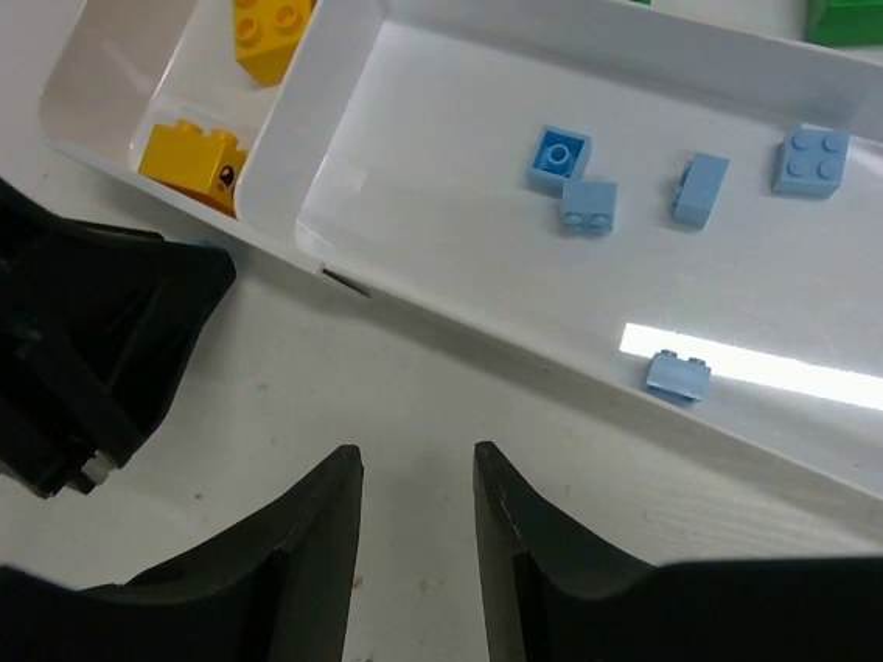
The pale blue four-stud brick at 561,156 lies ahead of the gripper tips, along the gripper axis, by 10.0 centimeters.
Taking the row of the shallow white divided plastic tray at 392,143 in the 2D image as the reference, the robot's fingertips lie below it.
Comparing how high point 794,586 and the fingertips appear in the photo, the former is lower.
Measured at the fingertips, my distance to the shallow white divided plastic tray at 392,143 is 12.7 centimeters.
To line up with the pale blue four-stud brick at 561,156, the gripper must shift right.
